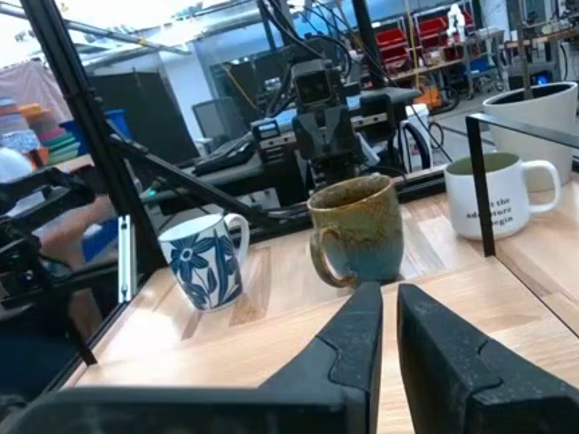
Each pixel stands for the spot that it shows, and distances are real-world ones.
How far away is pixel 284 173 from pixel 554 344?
89.0 centimetres

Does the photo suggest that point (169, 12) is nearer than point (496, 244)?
No

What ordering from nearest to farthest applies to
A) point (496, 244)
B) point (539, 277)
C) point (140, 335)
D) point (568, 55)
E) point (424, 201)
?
point (539, 277)
point (496, 244)
point (140, 335)
point (424, 201)
point (568, 55)

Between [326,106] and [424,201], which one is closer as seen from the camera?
[326,106]

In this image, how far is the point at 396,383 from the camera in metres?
0.336

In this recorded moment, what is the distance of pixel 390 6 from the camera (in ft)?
16.854

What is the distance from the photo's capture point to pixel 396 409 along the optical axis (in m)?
0.312

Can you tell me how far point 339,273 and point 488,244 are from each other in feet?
0.579

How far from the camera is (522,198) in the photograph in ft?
1.650

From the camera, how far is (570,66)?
4.604 metres

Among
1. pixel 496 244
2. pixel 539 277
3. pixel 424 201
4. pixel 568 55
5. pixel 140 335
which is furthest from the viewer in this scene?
pixel 568 55

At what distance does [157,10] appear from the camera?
188.59 inches

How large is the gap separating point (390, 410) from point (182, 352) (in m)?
0.277

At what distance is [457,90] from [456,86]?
57 millimetres

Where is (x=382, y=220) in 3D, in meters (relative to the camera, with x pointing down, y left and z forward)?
(0.004, -0.101, 0.456)

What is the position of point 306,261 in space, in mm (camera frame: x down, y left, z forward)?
(67, -27, 649)

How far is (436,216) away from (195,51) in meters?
4.899

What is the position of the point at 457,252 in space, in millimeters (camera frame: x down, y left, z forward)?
(45, -213, 524)

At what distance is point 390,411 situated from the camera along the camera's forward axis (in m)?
0.311

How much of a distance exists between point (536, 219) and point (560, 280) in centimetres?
16.8

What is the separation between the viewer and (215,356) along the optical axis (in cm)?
47.9

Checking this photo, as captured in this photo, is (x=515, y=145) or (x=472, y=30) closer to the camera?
(x=515, y=145)

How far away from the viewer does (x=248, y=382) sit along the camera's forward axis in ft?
1.358
